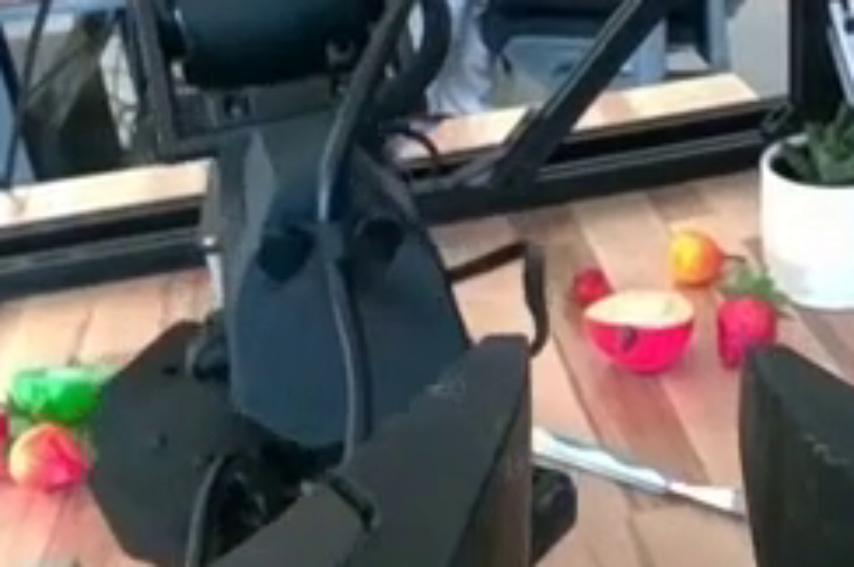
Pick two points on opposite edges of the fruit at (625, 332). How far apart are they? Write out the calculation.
Physical span ≈ 5.2 cm
Endpoints: (589, 332), (691, 332)
Span in the image = 691 - 589 = 102 px
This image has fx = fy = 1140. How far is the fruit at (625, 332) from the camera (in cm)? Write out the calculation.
Distance from the camera = focal length × physical span / span in the image = 1140 × 5.2 / 102 = 58.1 cm
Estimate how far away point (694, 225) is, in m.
0.720
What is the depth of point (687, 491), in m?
0.496
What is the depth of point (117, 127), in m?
2.617
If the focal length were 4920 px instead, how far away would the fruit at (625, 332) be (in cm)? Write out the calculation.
Distance from the camera = focal length × physical span / span in the image = 4920 × 5.2 / 102 = 250.8 cm
